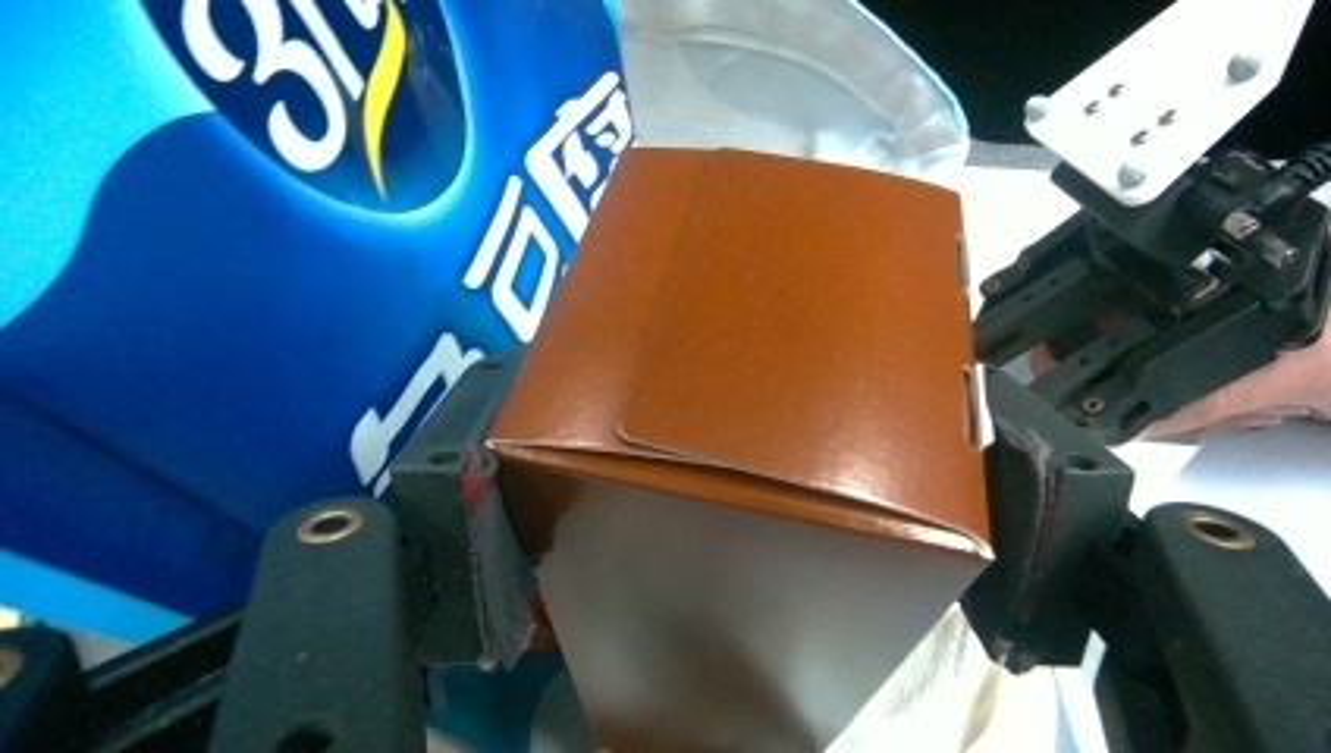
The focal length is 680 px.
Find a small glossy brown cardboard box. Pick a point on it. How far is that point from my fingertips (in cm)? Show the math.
Where the fingertips would meet: at (723, 422), depth: about 11.4 cm
Small glossy brown cardboard box: at (742, 475), depth: about 7.0 cm
Ahead = object depth - fingertip depth = 7.0 - 11.4 = -4.4 cm
Right of the fingertips: about -0.2 cm
Down from the fingertips: about 0.3 cm
Straight-line distance = sqrt(ahead^2 + right^2 + down^2) = sqrt((-4.4)^2 + (-0.2)^2 + 0.3^2) = 4.4 cm
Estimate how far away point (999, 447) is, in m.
0.082
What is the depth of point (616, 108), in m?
0.175
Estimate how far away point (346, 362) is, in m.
0.103
